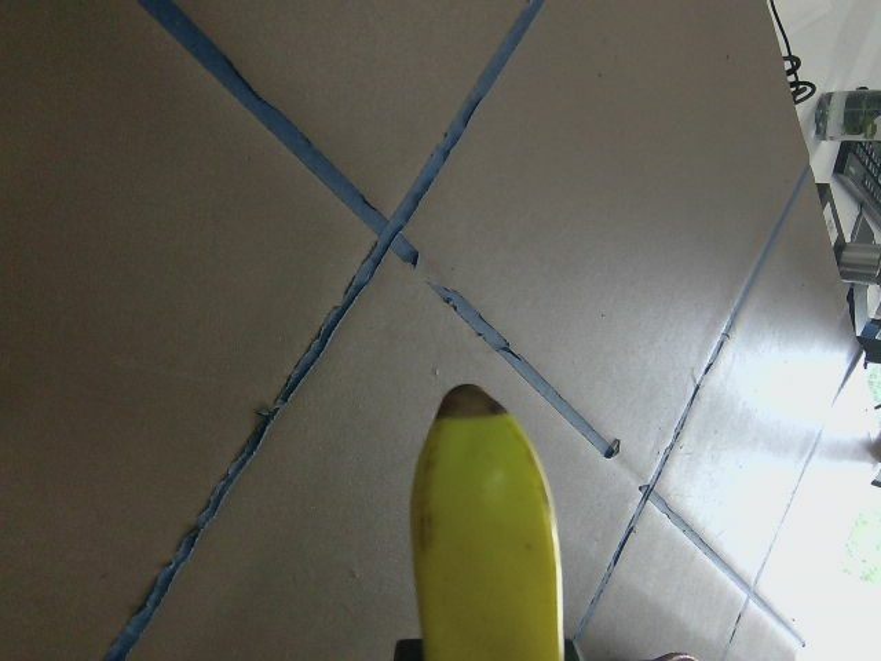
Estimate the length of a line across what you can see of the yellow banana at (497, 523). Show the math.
Real size: about 2.9 cm
Edge pixels: (412, 528), (554, 520)
Size in the image = sqrt((554 - 412)^2 + (528 - 520)^2) = 142 px
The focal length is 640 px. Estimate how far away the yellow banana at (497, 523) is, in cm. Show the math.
Depth = focal length * real size / size in the image = 640 * 2.9 / 142 = 13.1 cm
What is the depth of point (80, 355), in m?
0.250
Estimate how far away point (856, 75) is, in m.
0.928
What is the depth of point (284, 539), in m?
0.333
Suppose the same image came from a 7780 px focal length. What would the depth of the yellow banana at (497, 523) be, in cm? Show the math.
Depth = focal length * real size / size in the image = 7780 * 2.9 / 142 = 158.9 cm
